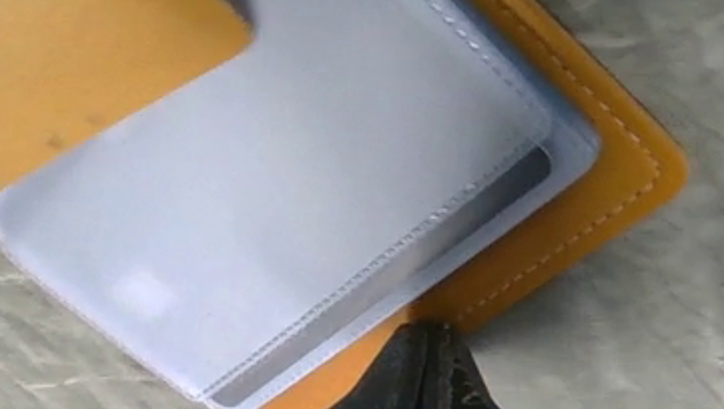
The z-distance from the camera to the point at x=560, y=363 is 14.6 centimetres.
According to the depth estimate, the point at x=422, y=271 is 13.3 centimetres from the camera.
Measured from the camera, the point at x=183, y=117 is 13.0 centimetres away.
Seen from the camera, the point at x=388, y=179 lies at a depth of 12.6 centimetres.
